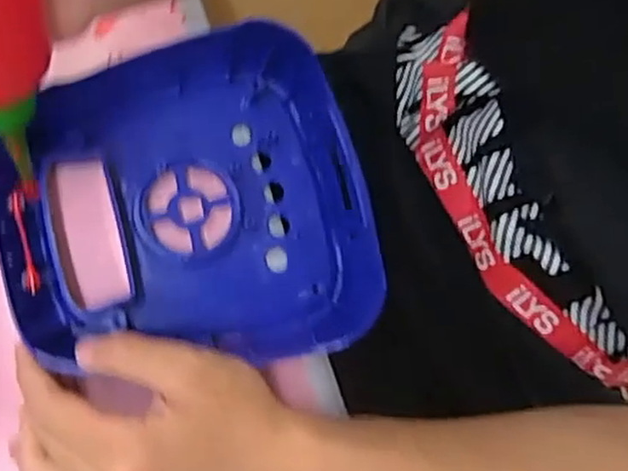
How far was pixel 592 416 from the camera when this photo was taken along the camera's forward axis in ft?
1.279

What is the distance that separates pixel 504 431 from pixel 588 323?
0.483 feet

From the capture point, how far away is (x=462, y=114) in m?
0.483

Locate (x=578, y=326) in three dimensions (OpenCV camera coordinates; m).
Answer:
(0.163, 0.057, 0.486)

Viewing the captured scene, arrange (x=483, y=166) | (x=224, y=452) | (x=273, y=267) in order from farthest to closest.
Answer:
1. (x=483, y=166)
2. (x=273, y=267)
3. (x=224, y=452)

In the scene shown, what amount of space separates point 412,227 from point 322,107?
0.257 m

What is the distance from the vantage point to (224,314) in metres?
0.349

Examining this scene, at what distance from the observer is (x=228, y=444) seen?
0.283 m

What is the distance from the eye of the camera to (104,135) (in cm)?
34.7

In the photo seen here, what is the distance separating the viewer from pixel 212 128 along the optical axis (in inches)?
14.43

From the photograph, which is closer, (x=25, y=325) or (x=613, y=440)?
(x=25, y=325)

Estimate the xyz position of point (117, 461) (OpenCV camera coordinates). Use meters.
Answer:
(-0.078, 0.090, 0.262)

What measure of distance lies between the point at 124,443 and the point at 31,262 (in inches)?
4.09

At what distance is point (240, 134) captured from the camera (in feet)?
1.211

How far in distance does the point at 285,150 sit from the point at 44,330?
0.160 metres

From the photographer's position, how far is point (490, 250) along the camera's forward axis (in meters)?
0.472

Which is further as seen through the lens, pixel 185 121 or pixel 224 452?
pixel 185 121

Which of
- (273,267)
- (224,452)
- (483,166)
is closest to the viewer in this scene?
(224,452)

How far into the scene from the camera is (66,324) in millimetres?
307

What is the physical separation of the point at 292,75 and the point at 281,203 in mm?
68

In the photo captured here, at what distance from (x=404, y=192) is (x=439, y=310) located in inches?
3.95

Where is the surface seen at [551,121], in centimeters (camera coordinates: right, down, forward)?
(12.6, -6.4, 41.0)

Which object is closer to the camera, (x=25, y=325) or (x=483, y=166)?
(x=25, y=325)
